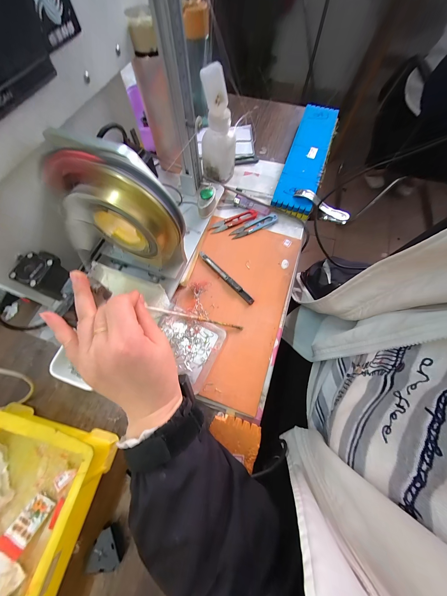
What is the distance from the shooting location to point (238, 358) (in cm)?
32.1

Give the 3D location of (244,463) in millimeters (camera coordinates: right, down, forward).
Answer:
(27, 211, 265)

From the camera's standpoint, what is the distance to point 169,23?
22.6 centimetres

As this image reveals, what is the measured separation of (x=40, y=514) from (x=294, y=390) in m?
0.40

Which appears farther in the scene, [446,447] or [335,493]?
[335,493]

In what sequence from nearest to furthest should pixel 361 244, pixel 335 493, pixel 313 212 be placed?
pixel 335 493, pixel 313 212, pixel 361 244

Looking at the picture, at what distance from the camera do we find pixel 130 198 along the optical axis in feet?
0.67

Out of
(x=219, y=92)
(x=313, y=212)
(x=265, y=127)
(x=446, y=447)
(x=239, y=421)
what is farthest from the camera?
(x=265, y=127)

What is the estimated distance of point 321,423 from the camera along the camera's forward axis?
1.008 feet

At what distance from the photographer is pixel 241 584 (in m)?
0.16

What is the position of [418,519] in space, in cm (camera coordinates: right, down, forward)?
(12.3, 14.0, 13.1)

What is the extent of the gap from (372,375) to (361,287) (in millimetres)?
109

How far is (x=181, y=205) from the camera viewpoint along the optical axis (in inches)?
15.65

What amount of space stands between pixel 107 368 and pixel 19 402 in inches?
9.60

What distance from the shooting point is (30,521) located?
24.0cm

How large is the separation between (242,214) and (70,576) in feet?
1.83

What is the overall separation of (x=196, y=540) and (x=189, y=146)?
18.86 inches

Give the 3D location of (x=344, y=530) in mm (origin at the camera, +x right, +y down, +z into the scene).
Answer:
(93, 178, 159)

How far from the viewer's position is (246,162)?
48.9 cm

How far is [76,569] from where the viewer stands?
0.24m

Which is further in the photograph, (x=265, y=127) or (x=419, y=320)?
(x=265, y=127)

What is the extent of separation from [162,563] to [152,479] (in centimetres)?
6.3

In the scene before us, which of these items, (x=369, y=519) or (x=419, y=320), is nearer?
(x=369, y=519)
